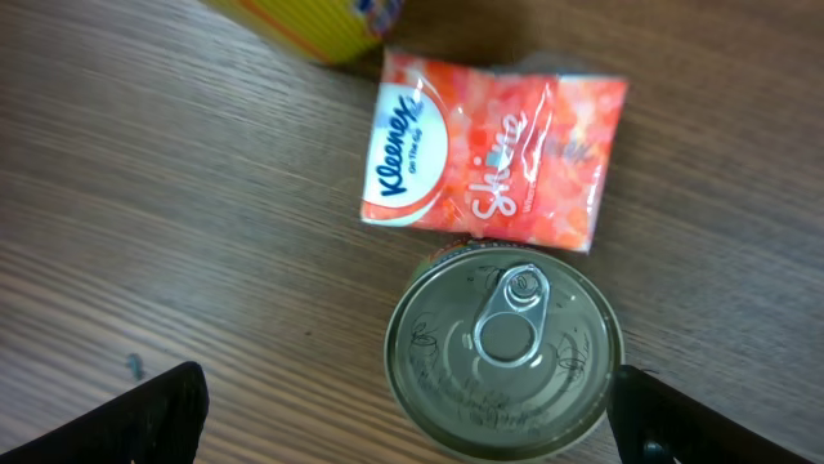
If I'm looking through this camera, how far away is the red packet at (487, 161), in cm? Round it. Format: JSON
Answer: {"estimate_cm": 12}
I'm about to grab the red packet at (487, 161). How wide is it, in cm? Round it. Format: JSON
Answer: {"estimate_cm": 5}
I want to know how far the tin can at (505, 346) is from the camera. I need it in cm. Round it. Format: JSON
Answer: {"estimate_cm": 13}
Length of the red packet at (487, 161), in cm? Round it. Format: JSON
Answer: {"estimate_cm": 7}
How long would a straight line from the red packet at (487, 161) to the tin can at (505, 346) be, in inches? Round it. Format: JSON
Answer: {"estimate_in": 2}
